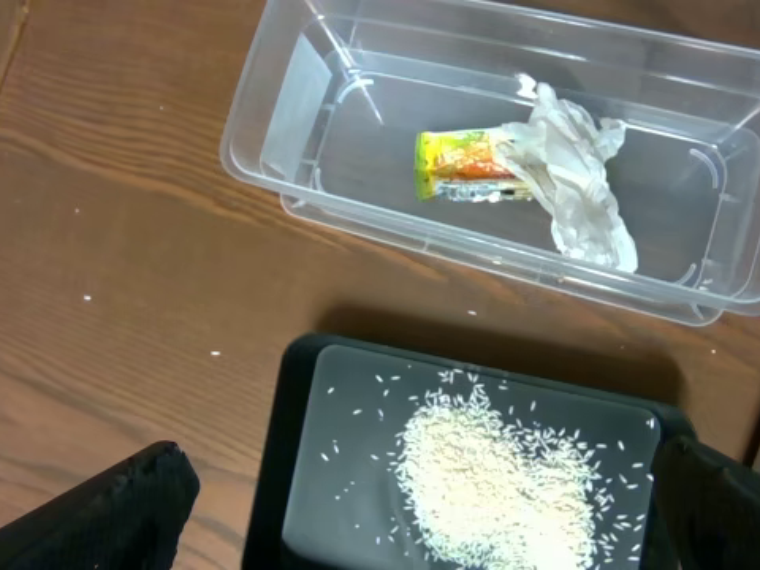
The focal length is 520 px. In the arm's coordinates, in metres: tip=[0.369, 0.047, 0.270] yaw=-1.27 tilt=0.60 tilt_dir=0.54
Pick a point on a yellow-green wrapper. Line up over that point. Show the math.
Yellow-green wrapper: at (461, 165)
Where the gripper would land: (475, 381)
Offset right in the picture ≈ -0.008 m
Offset up in the picture ≈ 0.149 m
Picture right, in the arm's axes = (cos(yaw), sin(yaw)) = (cos(-1.27), sin(-1.27)) = (0.296, -0.955)
Picture up, in the arm's axes = (-sin(yaw), cos(yaw)) = (0.955, 0.296)
Move = offset right × picture right + offset up × picture up = -0.008 × (0.296, -0.955) + 0.149 × (0.955, 0.296) = (0.140, 0.052) m
Goal = tip + move = (0.369, 0.047) + (0.140, 0.052) = (0.509, 0.099) m
Length of the move = √(0.140² + 0.052²) = 0.149 m
Lined up before moving (within 0.02 m)? 0.149 ≥ 0.02, so no
